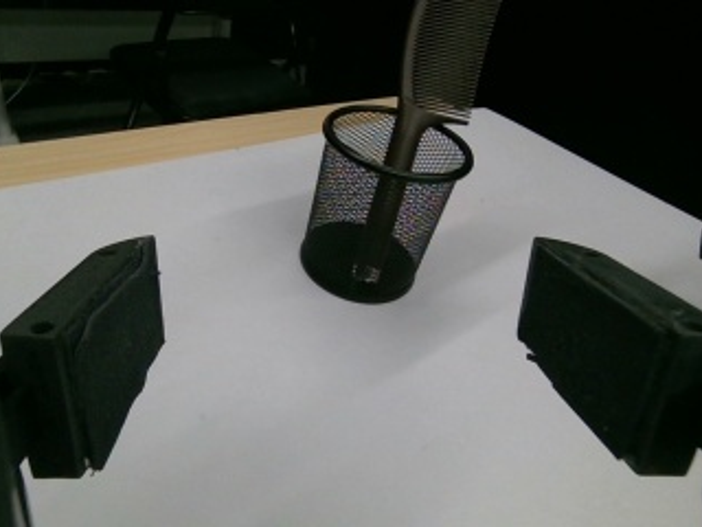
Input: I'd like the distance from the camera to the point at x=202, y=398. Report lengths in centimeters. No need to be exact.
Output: about 23 cm
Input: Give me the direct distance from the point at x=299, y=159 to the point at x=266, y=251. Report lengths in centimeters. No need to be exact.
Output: about 14 cm
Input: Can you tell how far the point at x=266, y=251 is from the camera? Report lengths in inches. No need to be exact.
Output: about 13 in
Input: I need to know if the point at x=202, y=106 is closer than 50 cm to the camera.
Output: no
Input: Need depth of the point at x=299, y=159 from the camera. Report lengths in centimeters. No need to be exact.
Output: about 44 cm
